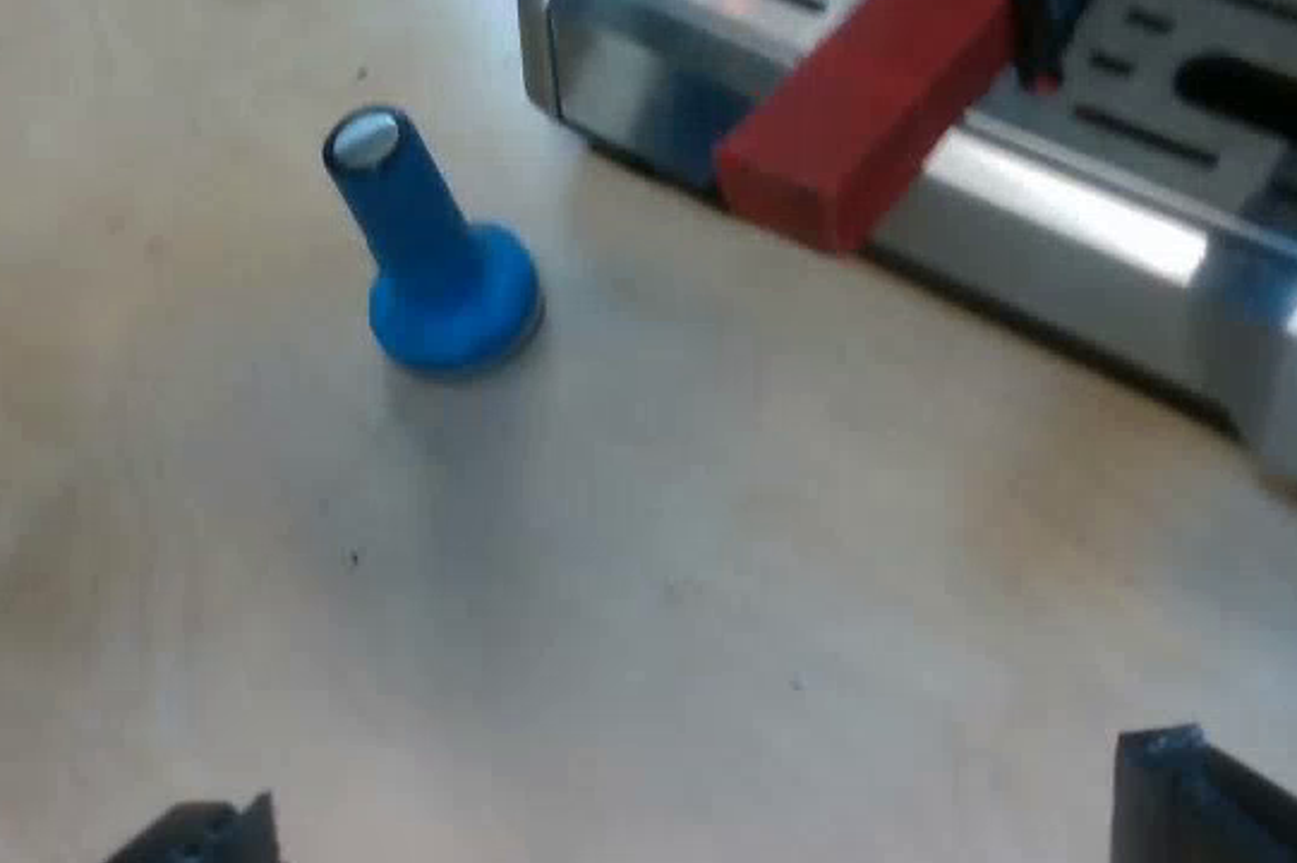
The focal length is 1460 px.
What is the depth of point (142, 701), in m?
0.390
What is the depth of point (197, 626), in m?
0.399
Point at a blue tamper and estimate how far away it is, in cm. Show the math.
Position in the image: (425, 248)
Endpoints: (400, 112), (475, 370)
Apparent size = √((475 - 400)² + (370 - 112)²) = 269 px
Actual size ≈ 7.3 cm
Distance from the camera = focal length · actual size / apparent size = 1460 · 7.3 / 269 = 39.6 cm
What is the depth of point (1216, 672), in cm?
32.6
